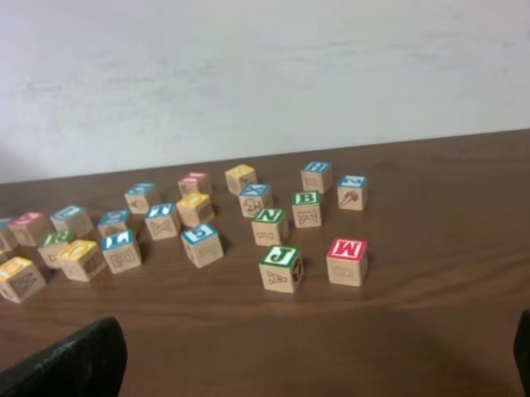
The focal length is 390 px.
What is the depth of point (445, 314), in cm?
30.4
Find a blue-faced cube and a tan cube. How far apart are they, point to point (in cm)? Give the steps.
Blue-faced cube: at (202, 243), depth ≈ 38.1 cm
Tan cube: at (18, 281), depth ≈ 37.0 cm
Gap across the image ≈ 18.1 cm
Depth gap = 38.1 - 37.0 = 1.1 cm
Distance = √(gap across the image² + depth gap²) = √(18.1² + 1.1²) = 18.1 cm
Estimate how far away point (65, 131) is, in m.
0.596
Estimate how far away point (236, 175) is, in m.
0.497
